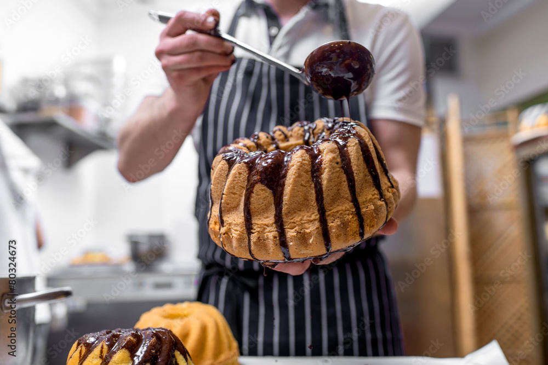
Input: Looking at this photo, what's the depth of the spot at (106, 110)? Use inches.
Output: 108.9 in from the camera.
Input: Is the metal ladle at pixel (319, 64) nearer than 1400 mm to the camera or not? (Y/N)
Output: Y.
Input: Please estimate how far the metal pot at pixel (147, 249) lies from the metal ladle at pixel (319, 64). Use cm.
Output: The distance is about 190.5 cm.
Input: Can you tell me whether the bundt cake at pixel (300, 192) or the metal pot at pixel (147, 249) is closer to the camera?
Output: It's the bundt cake.
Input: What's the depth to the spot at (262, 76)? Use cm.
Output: The camera is 104.7 cm from the spot at (262, 76).
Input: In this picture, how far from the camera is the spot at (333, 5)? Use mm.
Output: Close to 1010 mm.
